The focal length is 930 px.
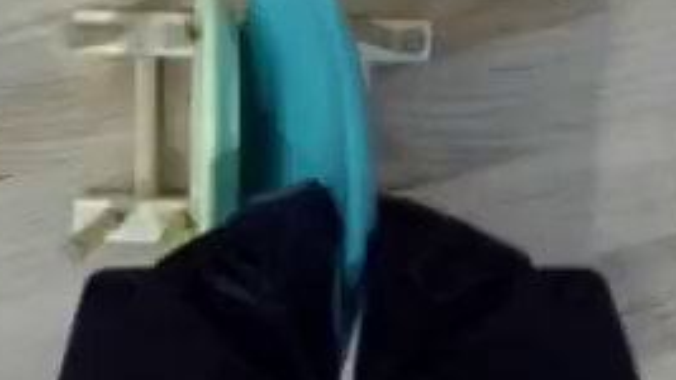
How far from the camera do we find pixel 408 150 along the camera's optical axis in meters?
0.351

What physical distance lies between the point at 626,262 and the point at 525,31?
99 mm

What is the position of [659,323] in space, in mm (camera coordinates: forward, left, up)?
(368, -126, -52)

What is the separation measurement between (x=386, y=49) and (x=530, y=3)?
0.193 feet

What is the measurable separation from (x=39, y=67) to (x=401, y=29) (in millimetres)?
133

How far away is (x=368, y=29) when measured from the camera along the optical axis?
1.100ft

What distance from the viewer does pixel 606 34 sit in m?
0.347

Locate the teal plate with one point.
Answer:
(307, 82)

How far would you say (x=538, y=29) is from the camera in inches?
13.60

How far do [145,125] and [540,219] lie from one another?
154 mm

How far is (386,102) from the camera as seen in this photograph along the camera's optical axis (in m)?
0.348

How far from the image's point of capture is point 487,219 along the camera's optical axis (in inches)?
14.05

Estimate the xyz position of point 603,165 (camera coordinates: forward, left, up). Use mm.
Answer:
(356, -102, 10)

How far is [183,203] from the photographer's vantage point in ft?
1.128

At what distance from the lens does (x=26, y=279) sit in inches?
13.83
